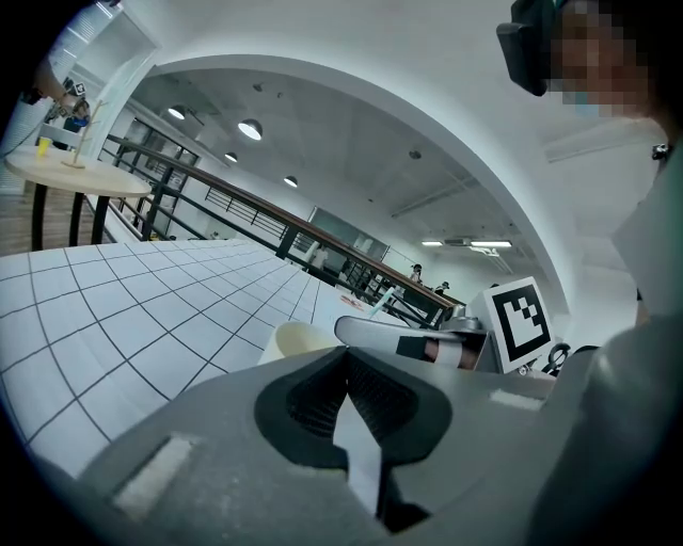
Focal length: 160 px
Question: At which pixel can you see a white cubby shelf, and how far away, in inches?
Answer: I can't answer that: there isn't a white cubby shelf in the photo.

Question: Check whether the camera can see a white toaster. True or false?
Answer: False

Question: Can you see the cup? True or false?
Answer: True

